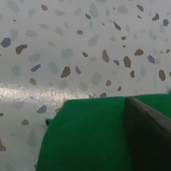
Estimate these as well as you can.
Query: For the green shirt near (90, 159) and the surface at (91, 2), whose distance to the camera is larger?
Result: the surface at (91, 2)
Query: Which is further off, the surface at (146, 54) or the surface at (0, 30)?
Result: the surface at (146, 54)
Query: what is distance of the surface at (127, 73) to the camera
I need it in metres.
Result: 0.478 metres
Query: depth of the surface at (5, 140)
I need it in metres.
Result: 0.372 metres
